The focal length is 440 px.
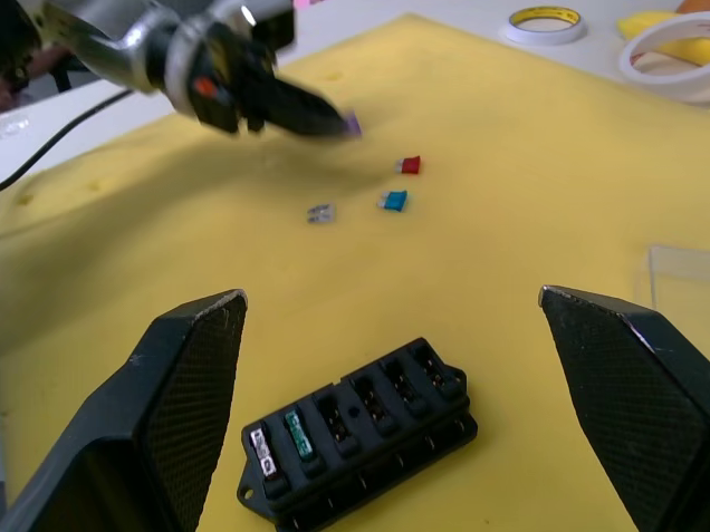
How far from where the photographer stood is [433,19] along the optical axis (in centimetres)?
51.9

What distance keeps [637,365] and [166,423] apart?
0.240ft

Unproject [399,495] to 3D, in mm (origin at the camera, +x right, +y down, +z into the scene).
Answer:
(18, 92, 173)

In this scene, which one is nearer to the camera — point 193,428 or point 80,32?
point 193,428

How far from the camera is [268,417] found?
0.572 ft

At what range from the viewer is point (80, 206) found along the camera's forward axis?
33.1 cm

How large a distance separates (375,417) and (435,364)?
3.3 centimetres

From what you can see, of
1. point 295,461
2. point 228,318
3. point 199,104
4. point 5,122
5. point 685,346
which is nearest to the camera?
point 685,346

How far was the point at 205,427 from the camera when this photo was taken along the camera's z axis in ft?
0.25

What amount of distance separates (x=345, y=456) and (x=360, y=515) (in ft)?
0.10

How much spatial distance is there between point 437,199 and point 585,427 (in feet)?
0.71

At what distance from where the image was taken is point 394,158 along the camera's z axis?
1.061 ft

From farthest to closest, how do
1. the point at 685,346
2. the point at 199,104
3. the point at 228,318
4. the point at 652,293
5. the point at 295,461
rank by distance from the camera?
1. the point at 199,104
2. the point at 652,293
3. the point at 295,461
4. the point at 228,318
5. the point at 685,346

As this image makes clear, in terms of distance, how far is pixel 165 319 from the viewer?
0.08 metres

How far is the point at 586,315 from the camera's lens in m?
0.09

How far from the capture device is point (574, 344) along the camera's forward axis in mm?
91

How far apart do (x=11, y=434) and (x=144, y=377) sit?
209mm

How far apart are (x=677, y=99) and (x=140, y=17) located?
1.337ft

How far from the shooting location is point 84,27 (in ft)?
0.86

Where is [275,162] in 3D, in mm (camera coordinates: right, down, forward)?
(-62, -81, 337)

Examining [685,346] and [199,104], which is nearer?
[685,346]

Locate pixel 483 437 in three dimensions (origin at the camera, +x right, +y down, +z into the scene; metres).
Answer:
(0.054, 0.072, 0.184)

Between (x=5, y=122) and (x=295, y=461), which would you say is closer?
(x=295, y=461)
